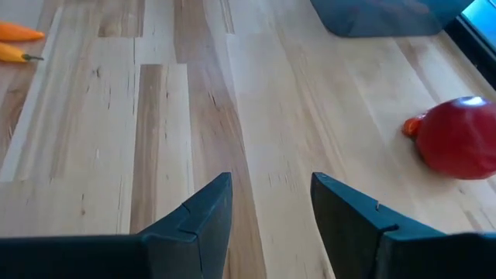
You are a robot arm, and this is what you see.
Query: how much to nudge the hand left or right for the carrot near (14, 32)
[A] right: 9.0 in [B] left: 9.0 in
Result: [B] left: 9.0 in
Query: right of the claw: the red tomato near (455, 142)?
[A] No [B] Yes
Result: [B] Yes
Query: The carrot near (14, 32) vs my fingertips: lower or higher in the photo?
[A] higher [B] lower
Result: [A] higher
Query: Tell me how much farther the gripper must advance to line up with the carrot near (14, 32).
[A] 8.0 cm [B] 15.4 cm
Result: [B] 15.4 cm
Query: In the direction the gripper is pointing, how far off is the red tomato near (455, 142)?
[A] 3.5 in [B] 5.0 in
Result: [A] 3.5 in
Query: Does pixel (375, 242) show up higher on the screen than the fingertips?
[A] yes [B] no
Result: [B] no
